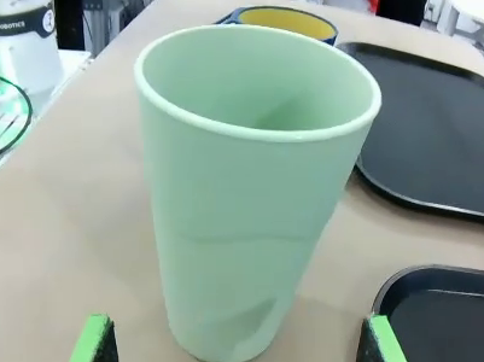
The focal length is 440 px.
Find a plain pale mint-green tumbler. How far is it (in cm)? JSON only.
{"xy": [257, 114], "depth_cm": 20.3}
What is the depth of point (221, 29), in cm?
17.6
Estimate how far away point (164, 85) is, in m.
0.17
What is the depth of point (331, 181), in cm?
13.9
